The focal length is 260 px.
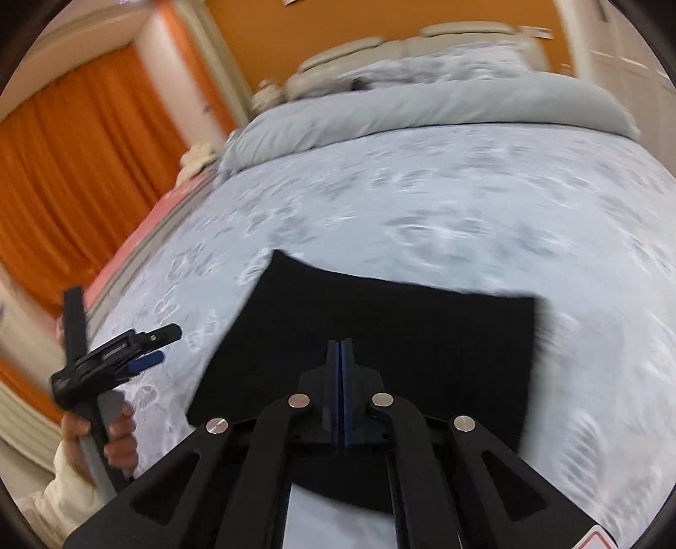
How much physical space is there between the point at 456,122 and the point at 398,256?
0.63 meters

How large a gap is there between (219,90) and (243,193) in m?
1.54

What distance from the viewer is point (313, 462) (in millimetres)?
191

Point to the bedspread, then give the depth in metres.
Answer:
[465, 202], 0.367 metres

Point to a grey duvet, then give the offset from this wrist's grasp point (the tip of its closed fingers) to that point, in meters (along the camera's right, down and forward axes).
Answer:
(423,109), offset (0.264, -0.594, 0.542)

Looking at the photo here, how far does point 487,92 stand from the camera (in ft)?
1.78

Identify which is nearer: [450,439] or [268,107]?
[450,439]

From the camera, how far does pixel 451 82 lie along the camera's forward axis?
2.031 feet

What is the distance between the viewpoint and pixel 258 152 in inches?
40.82

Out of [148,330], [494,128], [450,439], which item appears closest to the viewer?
[450,439]

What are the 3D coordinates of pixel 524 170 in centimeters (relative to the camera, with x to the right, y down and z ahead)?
(35.2, -21.8, 37.4)

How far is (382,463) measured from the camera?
17.3 centimetres

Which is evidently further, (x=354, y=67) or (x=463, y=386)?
(x=354, y=67)

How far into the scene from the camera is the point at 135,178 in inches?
66.52

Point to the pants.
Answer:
(402, 330)

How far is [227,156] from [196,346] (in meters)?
1.07

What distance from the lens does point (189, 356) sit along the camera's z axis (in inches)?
14.00

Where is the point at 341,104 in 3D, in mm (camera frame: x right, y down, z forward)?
(6, -696, 847)

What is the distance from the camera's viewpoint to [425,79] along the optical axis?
35.05 inches

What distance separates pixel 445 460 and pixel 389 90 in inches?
40.86
